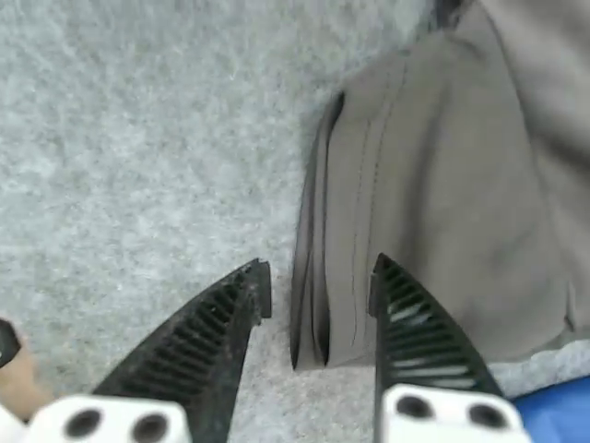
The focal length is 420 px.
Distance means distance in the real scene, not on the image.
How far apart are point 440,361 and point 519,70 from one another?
0.112m

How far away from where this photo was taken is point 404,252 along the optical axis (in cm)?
16.2

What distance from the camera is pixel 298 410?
0.190 metres

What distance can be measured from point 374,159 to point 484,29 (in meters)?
0.055

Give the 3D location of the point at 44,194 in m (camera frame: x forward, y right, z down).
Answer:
(0.137, -0.080, -0.007)

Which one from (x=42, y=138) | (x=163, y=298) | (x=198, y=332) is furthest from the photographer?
(x=163, y=298)

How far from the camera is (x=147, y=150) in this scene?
0.137 m

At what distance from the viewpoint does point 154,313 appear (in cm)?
16.0

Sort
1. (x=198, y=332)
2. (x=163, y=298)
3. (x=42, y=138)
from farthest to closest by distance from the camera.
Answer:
(x=163, y=298)
(x=42, y=138)
(x=198, y=332)

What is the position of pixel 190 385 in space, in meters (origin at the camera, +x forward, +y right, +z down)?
(0.084, -0.020, 0.034)

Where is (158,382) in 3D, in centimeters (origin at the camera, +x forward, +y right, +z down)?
(8.4, -2.6, 3.3)

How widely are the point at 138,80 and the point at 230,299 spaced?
0.072m

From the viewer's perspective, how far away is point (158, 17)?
123mm

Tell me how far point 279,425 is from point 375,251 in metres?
0.094

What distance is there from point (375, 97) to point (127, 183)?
0.088 metres

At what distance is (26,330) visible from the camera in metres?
0.154

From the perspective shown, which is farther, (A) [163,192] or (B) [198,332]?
(A) [163,192]

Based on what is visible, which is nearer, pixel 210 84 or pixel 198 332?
pixel 198 332

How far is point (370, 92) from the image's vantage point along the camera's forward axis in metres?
0.141

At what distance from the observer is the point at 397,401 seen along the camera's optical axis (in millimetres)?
76

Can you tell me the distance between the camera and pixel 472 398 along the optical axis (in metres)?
0.077

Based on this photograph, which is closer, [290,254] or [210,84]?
[210,84]

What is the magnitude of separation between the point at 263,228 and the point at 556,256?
0.405 feet
